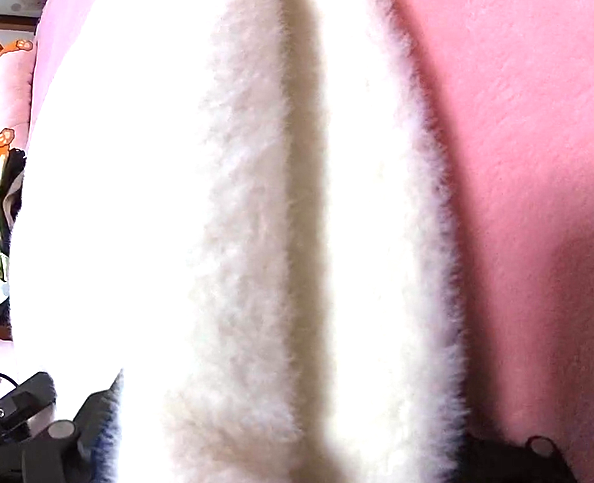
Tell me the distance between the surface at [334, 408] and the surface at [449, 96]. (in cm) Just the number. 7.2
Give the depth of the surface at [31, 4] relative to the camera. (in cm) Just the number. 147.4
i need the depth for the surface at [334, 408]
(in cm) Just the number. 6.1
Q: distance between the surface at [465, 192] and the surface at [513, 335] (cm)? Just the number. 3.4
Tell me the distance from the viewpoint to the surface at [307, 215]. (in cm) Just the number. 6.9
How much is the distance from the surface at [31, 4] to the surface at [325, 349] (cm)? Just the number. 268.5
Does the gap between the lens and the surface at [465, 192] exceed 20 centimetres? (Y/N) N
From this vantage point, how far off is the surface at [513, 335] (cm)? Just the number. 6.9
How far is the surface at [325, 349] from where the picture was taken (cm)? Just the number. 6.4
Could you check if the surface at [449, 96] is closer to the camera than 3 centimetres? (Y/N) N
